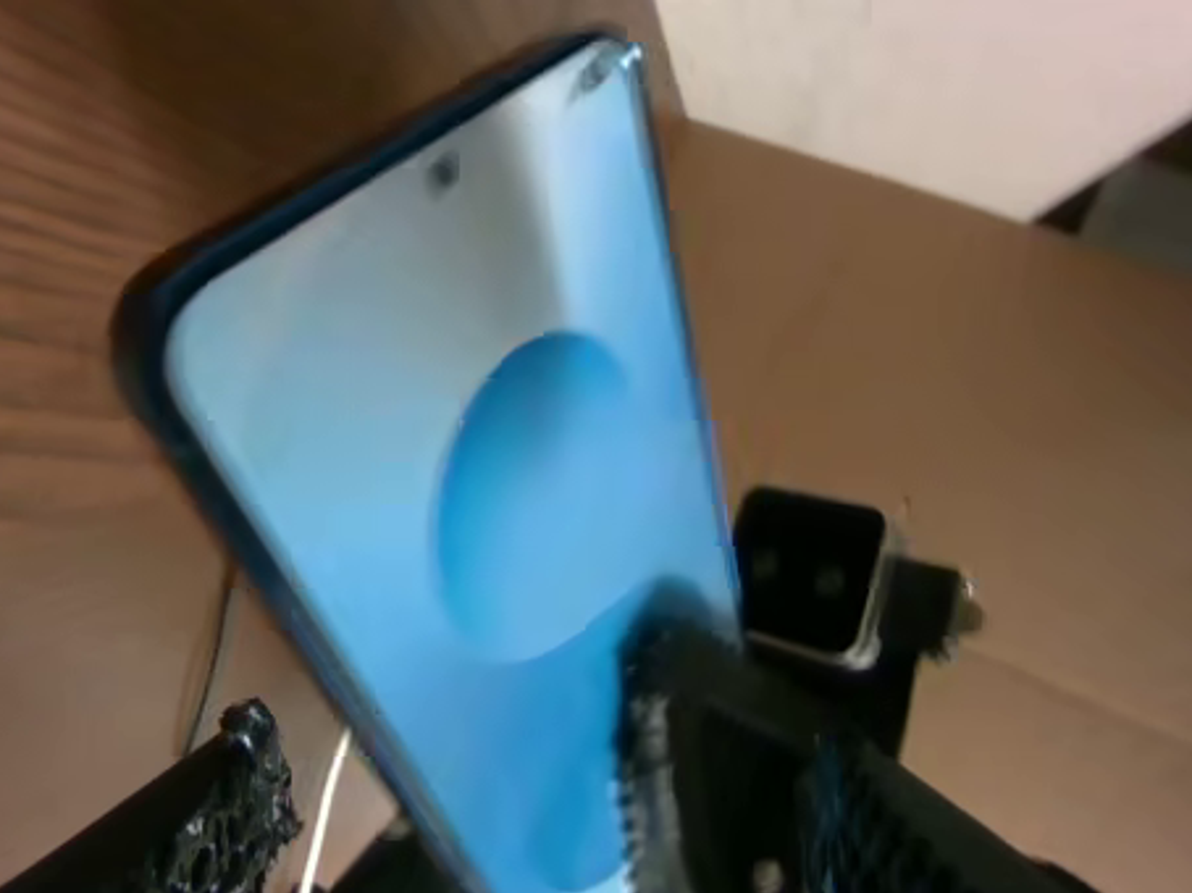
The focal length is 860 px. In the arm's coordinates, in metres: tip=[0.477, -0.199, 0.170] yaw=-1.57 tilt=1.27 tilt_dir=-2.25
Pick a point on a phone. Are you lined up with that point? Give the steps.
Phone: at (405, 371)
Spot straight below the gripper: (406, 717)
Error right in the picture ≈ 0.028 m
Error up in the picture ≈ 0.026 m
Picture right, in the arm's axes = (cos(yaw), sin(yaw)) = (cos(-1.57), sin(-1.57)) = (0.001, -1.000)
Picture up, in the arm's axes = (-sin(yaw), cos(yaw)) = (1.000, 0.001)
Move = error right · picture right + error up · picture up = 0.028 · (0.001, -1.000) + 0.026 · (1.000, 0.001) = (0.026, -0.028) m
New position = tip + move = (0.477, -0.199) + (0.026, -0.028) = (0.503, -0.227) m
Distance to move = √(0.026² + (-0.028)²) = 0.038 m
Lined up (within 0.02 m)? 0.038 ≥ 0.02, so no
